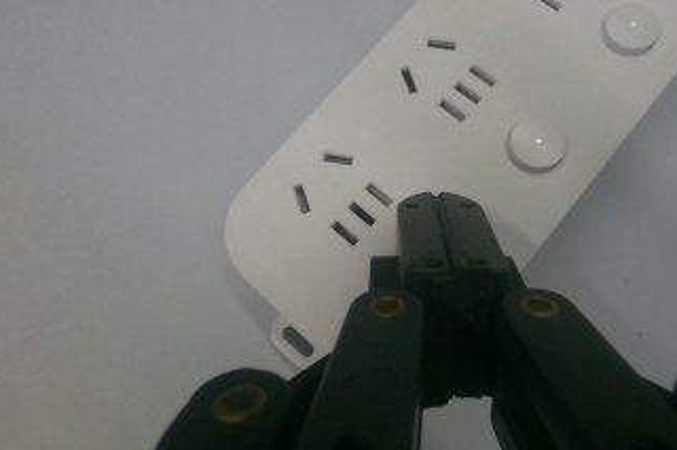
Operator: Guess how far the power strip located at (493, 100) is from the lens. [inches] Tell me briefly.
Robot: About 4.5 inches from the camera.
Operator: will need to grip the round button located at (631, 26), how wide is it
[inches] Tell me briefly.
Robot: The round button located at (631, 26): about 0.6 inches.
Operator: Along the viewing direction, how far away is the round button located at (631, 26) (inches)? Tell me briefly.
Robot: Somewhere near 4.6 inches.
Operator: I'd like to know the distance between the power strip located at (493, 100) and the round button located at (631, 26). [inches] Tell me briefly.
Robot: Estimated: 1.6 inches.
